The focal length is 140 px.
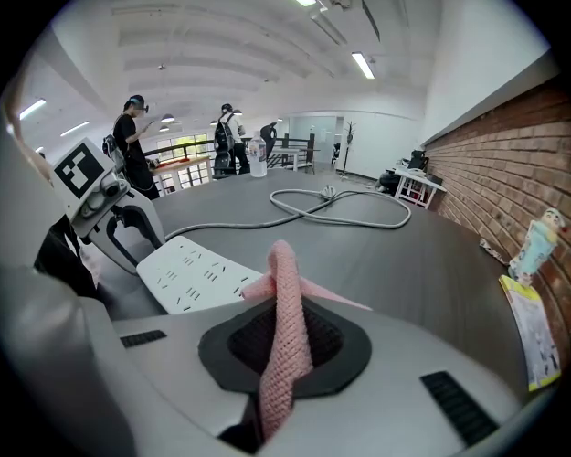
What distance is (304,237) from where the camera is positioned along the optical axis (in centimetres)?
24.2

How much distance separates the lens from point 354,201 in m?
0.388

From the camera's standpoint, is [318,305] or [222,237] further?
[222,237]

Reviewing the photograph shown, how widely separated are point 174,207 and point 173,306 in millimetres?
353

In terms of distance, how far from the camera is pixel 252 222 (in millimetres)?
279

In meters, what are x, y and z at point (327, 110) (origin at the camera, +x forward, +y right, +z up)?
(3.827, 1.468, 4.216)

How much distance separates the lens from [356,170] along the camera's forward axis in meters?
4.308

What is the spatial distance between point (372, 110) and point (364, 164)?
6.031ft

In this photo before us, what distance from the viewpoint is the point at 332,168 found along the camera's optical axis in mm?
4915

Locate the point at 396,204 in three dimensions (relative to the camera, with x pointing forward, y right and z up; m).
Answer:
(0.392, 0.382, 0.082)

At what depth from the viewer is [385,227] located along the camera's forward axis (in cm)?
26.8

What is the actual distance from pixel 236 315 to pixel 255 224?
0.205m

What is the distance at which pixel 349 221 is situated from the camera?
279mm

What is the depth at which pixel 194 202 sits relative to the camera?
0.367 metres

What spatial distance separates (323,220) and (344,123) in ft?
17.688

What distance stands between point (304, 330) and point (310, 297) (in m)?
0.026

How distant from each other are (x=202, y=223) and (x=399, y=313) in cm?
36.7

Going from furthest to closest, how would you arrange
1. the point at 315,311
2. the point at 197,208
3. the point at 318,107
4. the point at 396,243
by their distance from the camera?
the point at 318,107, the point at 197,208, the point at 396,243, the point at 315,311

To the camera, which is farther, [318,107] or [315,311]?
[318,107]

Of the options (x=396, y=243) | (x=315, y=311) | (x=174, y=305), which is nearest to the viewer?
(x=315, y=311)

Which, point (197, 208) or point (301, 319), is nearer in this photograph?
point (301, 319)

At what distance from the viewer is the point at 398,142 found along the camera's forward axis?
295.4cm

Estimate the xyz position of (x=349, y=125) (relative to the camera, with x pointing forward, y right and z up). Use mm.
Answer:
(3727, 2158, 3503)
